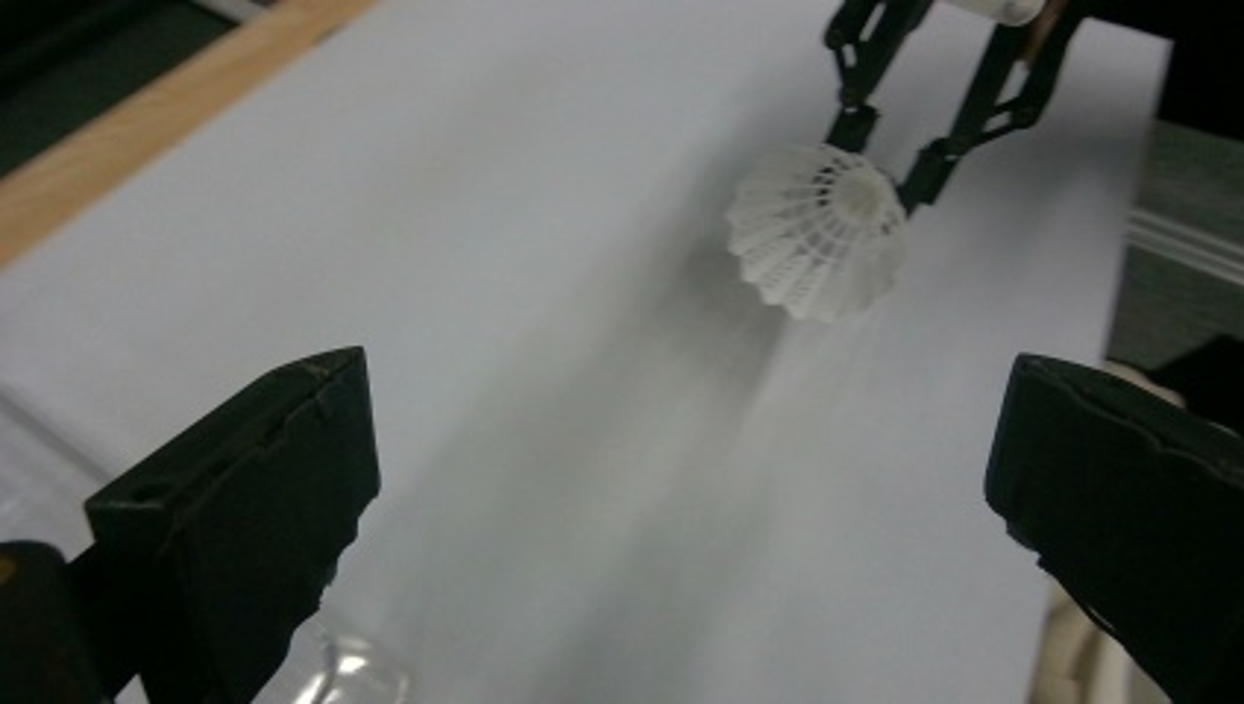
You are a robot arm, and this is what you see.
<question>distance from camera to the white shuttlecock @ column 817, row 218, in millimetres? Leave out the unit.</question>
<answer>255</answer>
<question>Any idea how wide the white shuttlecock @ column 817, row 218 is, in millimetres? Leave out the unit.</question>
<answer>70</answer>
